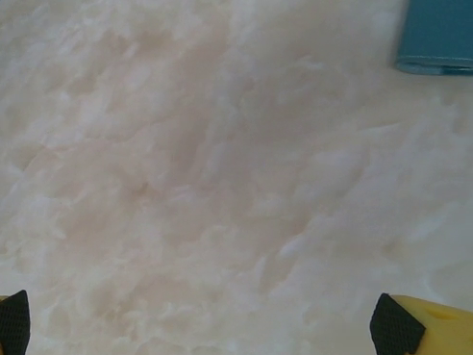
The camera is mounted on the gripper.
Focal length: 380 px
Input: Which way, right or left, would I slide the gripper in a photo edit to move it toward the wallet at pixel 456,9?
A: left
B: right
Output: B
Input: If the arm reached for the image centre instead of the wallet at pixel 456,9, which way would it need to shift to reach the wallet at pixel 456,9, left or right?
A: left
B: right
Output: B
